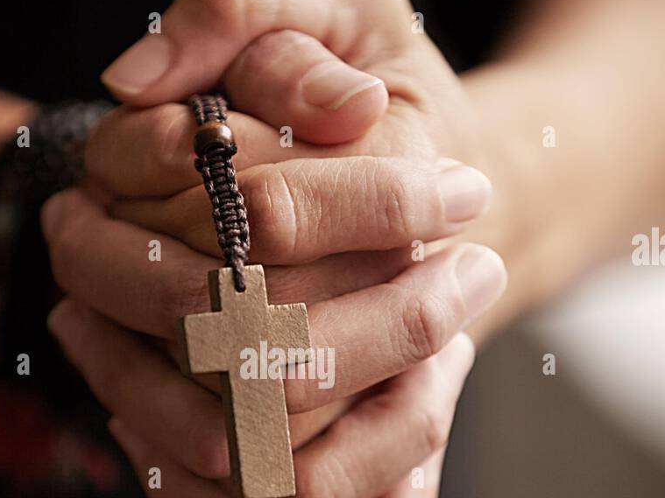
**What's the distance from my viewpoint to the surface at (99, 471)? I need it in mm.**
It's 435 mm away.

**I'm trying to tell which is farther from the camera, the rosary located at (276, 483) or the dark bracelet located at (19, 226).**
The dark bracelet, by depth.

**Can you tell how far the cross pendant located at (239, 384) is from the camera? I need it in mm.**
Close to 260 mm.

**What distance separates the surface at (550, 131) from the camera? I need it in mm.**
Roughly 365 mm.

**Need depth of the surface at (180, 264) from the camera. I need it in mm.**
Around 289 mm.

